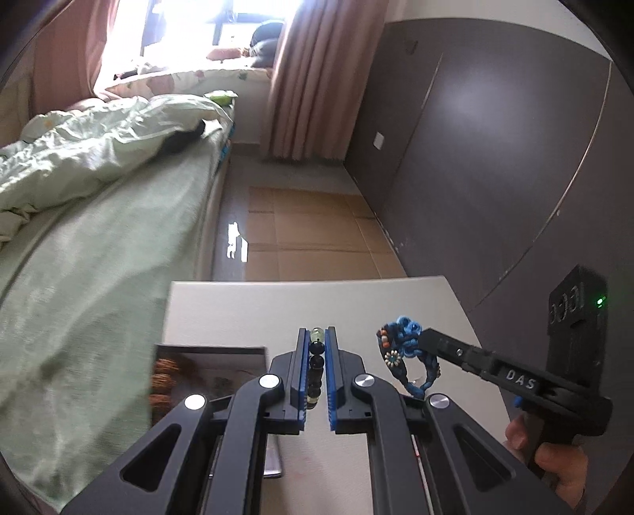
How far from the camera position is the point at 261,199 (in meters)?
1.211

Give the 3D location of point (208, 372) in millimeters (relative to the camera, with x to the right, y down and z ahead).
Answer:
(-105, 97, 205)

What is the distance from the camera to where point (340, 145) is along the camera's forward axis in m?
1.530

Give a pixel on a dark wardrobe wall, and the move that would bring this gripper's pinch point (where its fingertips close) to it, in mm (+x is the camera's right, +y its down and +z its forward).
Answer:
[495,178], offset (551, -320, 429)

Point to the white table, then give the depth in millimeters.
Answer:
(246, 317), 279 millimeters

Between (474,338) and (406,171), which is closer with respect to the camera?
(474,338)

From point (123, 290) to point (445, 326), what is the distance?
1.523 feet

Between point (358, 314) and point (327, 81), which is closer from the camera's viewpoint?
point (358, 314)

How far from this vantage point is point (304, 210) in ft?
4.009

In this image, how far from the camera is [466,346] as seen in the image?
14.8cm

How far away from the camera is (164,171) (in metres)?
0.463

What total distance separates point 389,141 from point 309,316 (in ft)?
3.823

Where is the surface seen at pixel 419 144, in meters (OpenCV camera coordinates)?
(0.448, -0.560, 0.897)

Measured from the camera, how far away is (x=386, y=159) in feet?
3.779

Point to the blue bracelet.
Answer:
(408, 349)

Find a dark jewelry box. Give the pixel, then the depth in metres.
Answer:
(210,372), 0.206 metres

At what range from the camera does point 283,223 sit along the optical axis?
3.669 ft

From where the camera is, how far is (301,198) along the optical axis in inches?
50.67

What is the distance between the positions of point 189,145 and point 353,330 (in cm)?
66.4

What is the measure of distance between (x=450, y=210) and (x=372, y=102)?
3.065ft

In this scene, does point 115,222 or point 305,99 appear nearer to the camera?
point 115,222
